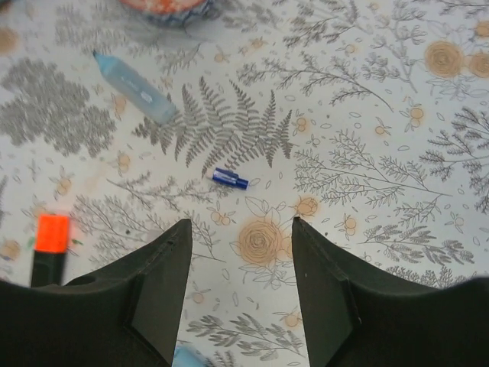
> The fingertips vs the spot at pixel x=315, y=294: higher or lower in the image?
Higher.
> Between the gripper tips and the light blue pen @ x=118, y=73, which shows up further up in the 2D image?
The light blue pen @ x=118, y=73.
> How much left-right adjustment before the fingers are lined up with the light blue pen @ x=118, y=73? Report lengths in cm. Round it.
12 cm left.
